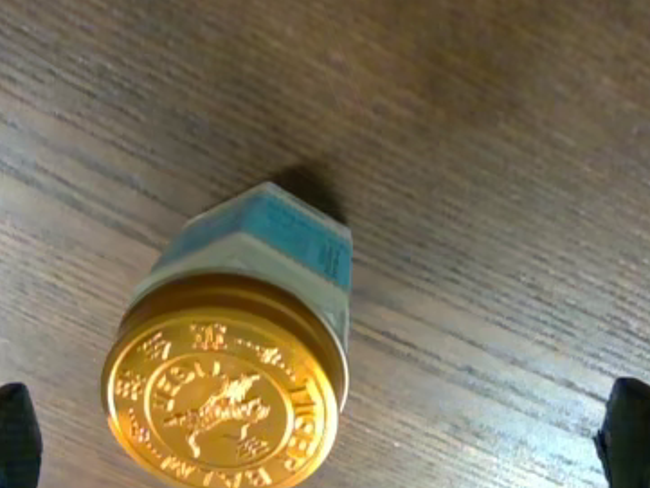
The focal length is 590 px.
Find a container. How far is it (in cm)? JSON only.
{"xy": [225, 366], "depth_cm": 8.9}
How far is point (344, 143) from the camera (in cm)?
12.9
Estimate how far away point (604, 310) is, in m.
0.138
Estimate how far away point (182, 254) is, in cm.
10.6
